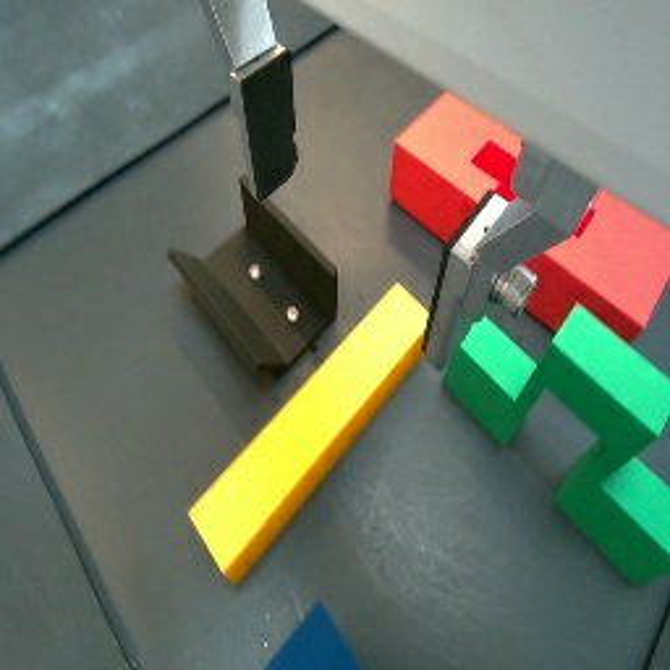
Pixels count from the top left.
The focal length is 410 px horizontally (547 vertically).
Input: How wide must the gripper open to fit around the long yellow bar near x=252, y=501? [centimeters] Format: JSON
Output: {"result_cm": 5.1}
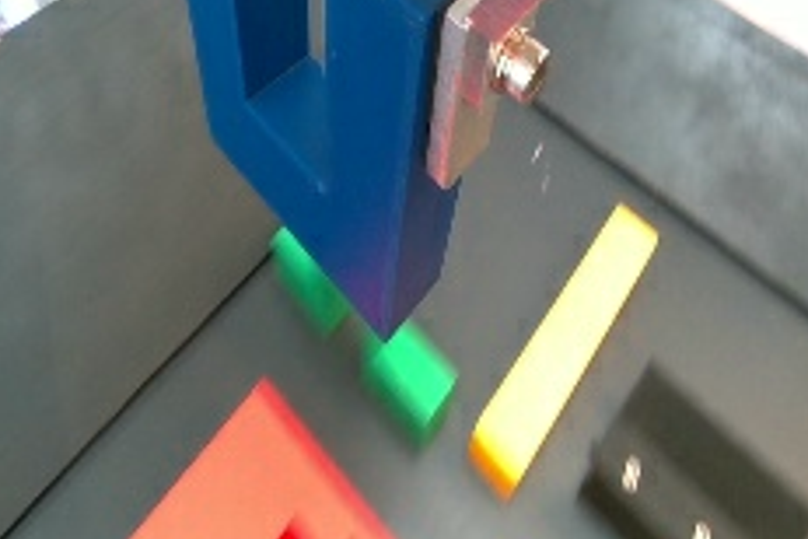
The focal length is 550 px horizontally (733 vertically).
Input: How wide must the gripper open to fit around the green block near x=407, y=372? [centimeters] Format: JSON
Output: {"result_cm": 5.0}
